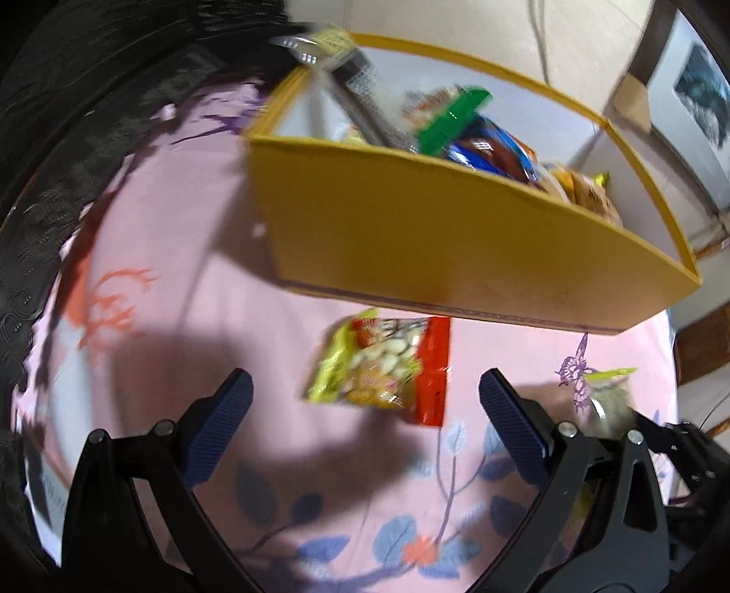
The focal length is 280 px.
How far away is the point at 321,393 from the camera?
0.502 ft

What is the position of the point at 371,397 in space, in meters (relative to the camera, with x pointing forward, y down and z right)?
(0.147, 0.059, 0.003)

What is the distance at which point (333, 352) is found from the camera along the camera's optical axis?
0.162 m

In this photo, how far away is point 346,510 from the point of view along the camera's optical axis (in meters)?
0.130

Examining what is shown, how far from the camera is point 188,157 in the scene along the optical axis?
0.248 metres

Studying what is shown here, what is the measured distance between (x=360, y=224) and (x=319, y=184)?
2.6 centimetres

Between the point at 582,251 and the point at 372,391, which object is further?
the point at 372,391

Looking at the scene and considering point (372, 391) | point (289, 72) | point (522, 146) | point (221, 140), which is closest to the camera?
point (372, 391)

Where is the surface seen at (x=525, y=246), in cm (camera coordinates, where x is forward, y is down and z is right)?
(11.2, -2.0, 7.3)

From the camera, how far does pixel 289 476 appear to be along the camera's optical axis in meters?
0.136

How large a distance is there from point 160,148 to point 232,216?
7.71 inches

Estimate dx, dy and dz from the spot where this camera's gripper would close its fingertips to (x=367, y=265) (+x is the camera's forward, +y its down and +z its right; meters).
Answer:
(0.017, -0.048, 0.002)

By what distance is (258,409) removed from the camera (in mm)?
152

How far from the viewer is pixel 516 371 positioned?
0.179m

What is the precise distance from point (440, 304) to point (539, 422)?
11.3 cm

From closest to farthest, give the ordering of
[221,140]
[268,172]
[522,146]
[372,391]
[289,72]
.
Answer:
[268,172], [372,391], [522,146], [221,140], [289,72]

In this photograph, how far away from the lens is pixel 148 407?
0.448ft

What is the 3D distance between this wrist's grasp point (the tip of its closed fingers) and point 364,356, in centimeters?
2.9

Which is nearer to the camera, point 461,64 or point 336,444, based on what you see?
point 336,444

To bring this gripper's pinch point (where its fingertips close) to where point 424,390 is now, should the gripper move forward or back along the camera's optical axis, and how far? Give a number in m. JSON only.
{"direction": "forward", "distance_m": 0.023}

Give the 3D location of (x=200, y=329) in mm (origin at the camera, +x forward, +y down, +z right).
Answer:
(168, 27, -113)

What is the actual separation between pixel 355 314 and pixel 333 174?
109mm

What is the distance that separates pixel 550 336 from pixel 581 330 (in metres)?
0.038

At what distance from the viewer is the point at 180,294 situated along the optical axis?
0.178 metres

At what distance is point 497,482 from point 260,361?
179 mm

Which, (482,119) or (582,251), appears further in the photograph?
(482,119)

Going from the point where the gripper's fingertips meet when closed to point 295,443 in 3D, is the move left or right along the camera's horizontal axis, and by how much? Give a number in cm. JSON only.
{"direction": "left", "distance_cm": 4.1}
